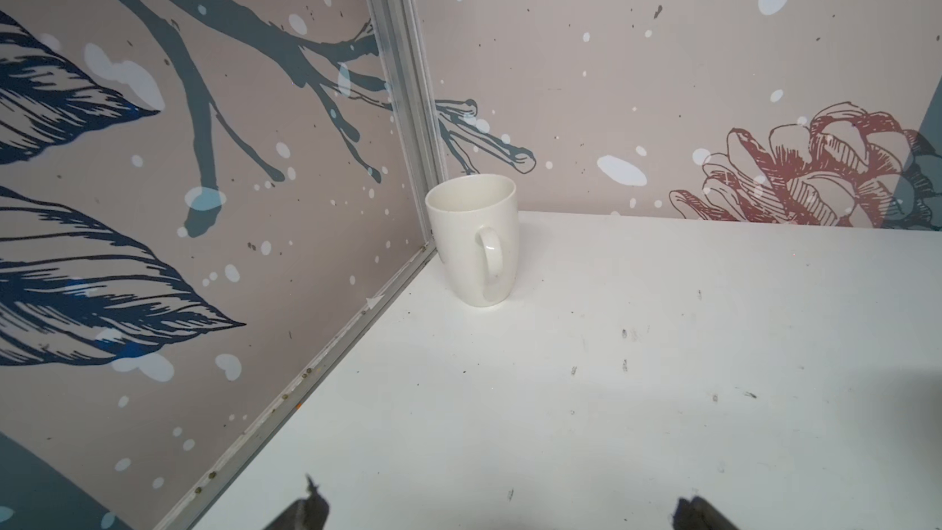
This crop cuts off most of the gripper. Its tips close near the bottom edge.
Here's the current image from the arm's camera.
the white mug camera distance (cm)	32
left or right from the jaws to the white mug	left
